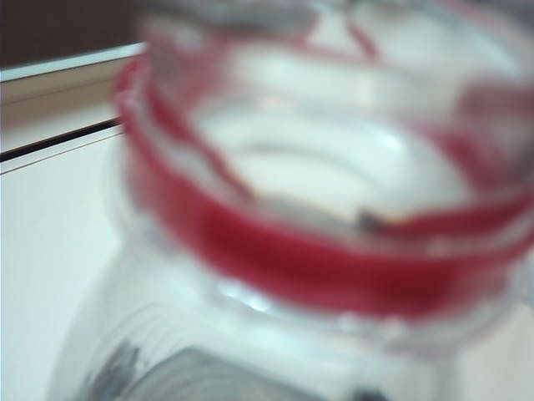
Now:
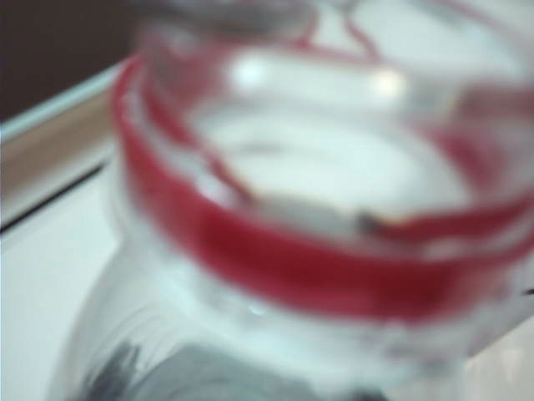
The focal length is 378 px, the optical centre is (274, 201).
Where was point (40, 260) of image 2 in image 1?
[49, 183]
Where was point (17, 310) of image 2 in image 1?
[25, 219]
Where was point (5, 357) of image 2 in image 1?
[11, 255]
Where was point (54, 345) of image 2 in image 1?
[66, 251]
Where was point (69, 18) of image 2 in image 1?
out of view
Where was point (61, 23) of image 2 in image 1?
out of view
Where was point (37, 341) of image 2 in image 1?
[48, 246]
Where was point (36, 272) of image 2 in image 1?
[45, 192]
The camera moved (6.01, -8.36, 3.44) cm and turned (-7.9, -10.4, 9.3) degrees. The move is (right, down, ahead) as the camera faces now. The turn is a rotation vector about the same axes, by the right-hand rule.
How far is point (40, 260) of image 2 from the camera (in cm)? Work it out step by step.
Match in image 1: (49, 183)
Lens distortion: small
With the camera's turn undone = (49, 183) rotated by (7.9, 10.4, -9.3) degrees = (128, 163)
Shift in y = 163 - 260 = -97 px
Pixels from centre = 163 - 201 = -38 px
Depth = (focal length × move down - pixels from centre × move ahead) / shift = (378 × (-8.36) - (-38) × 3.44) / (-97) = (-3160.08 - (-130.72)) / (-97) = -3029.36 / (-97) = 31.2 cm
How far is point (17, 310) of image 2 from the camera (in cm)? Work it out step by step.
Match in image 1: (25, 219)
Lens distortion: small
With the camera's turn undone = (25, 219) rotated by (7.9, 10.4, -9.3) degrees = (116, 199)
Shift in y = 199 - 310 = -111 px
Pixels from centre = 199 - 201 = -2 px
Depth = (focal length × move down - pixels from centre × move ahead) / shift = (378 × (-8.36) - (-2) × 3.44) / (-111) = (-3160.08 - (-6.88)) / (-111) = -3153.2 / (-111) = 28.4 cm
